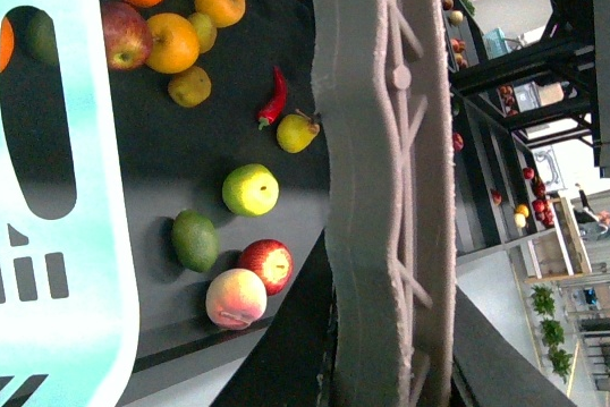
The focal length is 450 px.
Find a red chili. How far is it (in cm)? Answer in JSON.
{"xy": [269, 113], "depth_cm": 75.4}
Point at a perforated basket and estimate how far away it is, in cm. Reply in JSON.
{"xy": [49, 306], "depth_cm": 22.9}
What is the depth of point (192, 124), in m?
0.640
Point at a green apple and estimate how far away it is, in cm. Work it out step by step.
Location: (251, 189)
Opposite edges: (222, 189), (278, 189)
Size in pixels = 278 − 222 = 56 px
True size ≈ 7.9 cm
Distance from the camera = focal length × true size / size in pixels = 450 × 7.9 / 56 = 63.5 cm
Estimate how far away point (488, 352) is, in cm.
6.6
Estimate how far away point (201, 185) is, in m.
0.615
